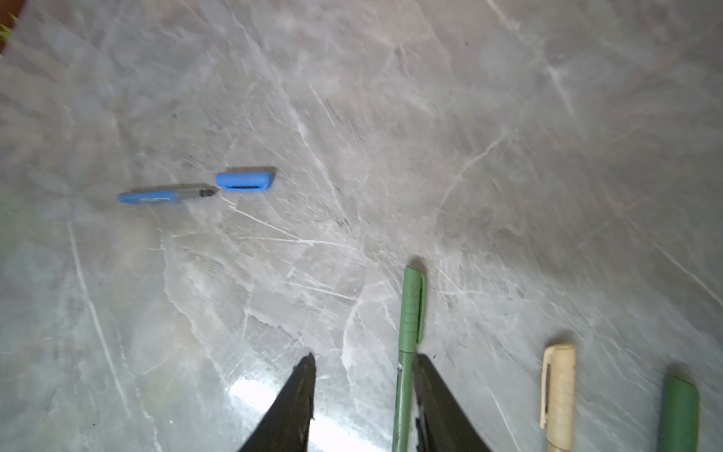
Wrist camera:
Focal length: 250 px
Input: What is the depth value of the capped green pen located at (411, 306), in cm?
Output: ~19.1 centimeters
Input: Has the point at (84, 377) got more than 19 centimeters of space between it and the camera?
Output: yep
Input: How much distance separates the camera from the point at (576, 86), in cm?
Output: ~19.9 centimeters
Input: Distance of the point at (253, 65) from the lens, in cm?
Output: ~27.3 centimeters
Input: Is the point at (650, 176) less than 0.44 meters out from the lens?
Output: yep
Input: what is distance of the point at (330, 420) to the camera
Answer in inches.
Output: ~7.9 inches
